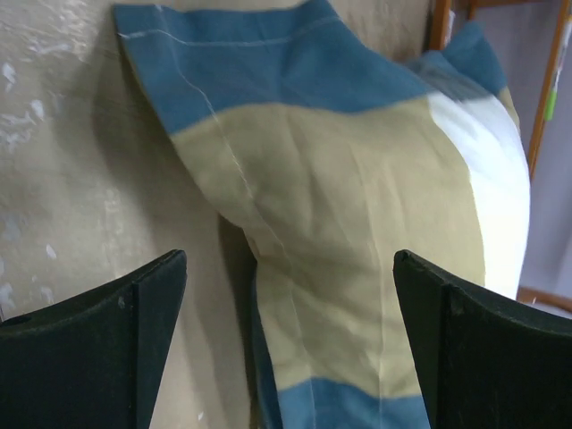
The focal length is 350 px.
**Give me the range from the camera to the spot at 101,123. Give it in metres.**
0.170 m.

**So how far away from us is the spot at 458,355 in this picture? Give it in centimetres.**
Roughly 9.3 cm from the viewpoint.

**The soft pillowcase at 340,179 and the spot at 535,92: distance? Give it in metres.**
About 0.570 m apart.

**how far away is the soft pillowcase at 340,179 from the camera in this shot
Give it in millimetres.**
160 mm or so.

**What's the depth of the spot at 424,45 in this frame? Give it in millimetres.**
Its depth is about 498 mm.

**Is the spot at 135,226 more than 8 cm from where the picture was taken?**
yep

